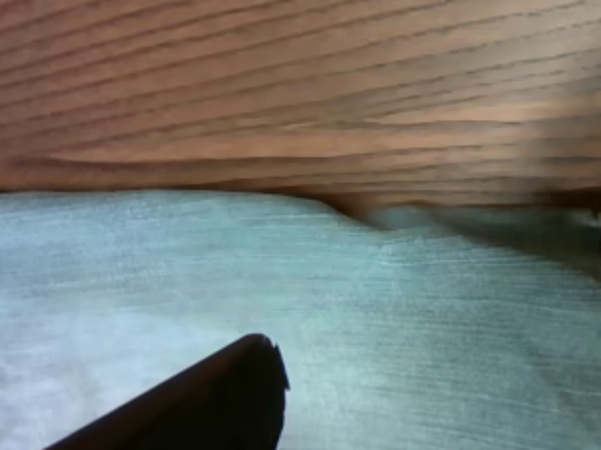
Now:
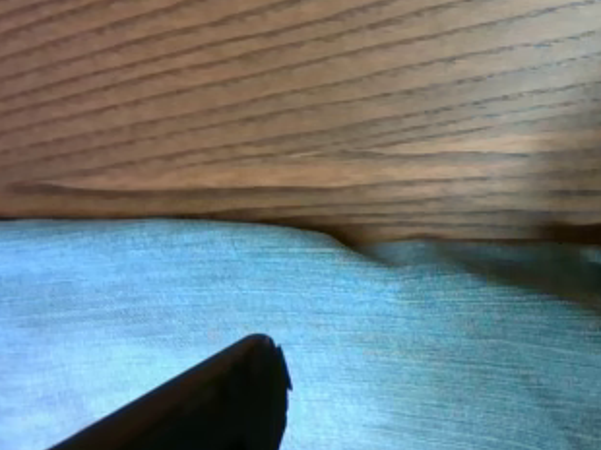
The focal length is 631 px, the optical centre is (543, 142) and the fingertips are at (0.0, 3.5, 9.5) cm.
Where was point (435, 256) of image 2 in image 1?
[428, 220]
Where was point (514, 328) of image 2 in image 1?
[505, 289]
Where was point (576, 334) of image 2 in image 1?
[565, 293]
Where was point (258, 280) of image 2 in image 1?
[255, 247]
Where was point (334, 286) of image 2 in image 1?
[329, 251]
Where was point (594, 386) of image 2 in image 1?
[583, 344]
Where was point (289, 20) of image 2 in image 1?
out of view
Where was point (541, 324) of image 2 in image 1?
[531, 284]
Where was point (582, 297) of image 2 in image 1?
[571, 258]
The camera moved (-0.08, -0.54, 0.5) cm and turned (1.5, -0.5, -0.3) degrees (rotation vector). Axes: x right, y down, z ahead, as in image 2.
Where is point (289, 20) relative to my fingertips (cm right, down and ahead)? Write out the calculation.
Same point in image 1: out of view, so can't triangulate
Estimated depth ~ 22.6 cm
Right of the camera = (x - centre x) * depth / focal length = (289 - 543) * 22.6 / 631 = -9.1 cm
Down from the camera = (y - centre y) * depth / focal length = (20 - 142) * 22.6 / 631 = -4.4 cm
Offset = (right, down, depth) - fingertips = (-9.1, -4.4, 22.6) - (0.0, 3.5, 9.5) = (-9.1, -7.9, 13.1) cm
Between the fingers? no
